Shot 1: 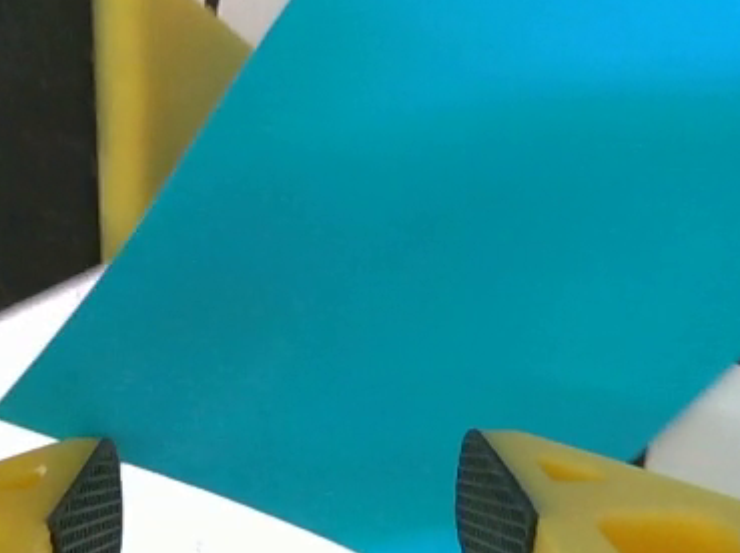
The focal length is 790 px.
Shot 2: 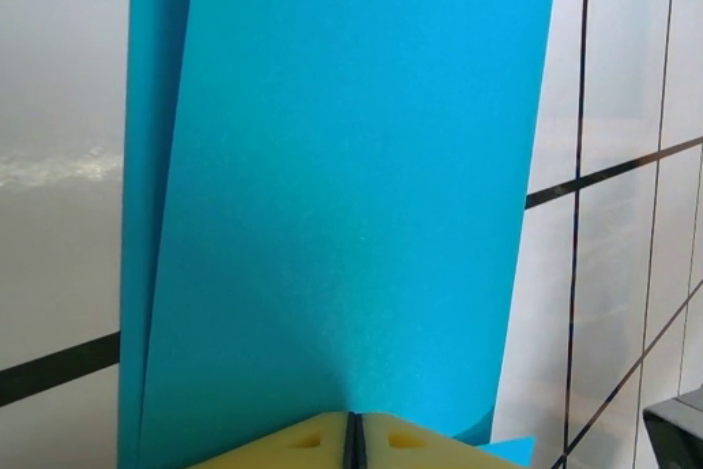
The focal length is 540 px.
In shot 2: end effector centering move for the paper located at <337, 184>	0 centimetres to the left, 4 centimetres up
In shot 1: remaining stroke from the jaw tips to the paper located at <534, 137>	6 centimetres
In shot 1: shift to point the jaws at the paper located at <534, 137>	4 centimetres to the right, 2 centimetres up
